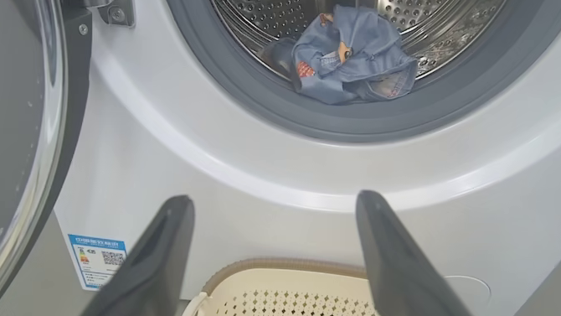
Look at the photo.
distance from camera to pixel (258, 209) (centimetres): 43.1
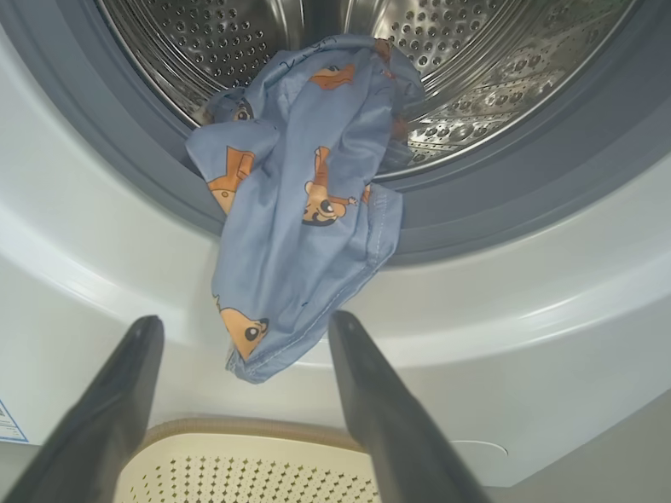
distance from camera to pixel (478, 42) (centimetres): 49.4
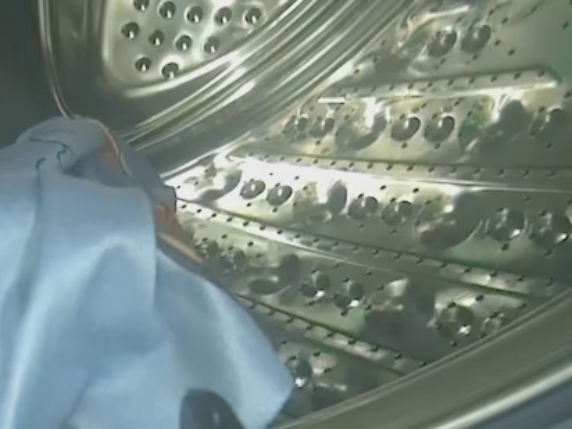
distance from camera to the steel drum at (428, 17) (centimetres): 35.1
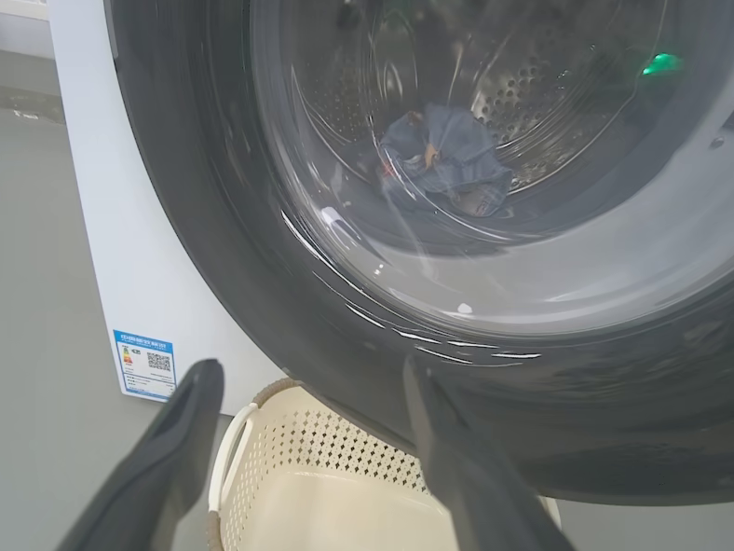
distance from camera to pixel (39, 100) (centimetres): 91.3
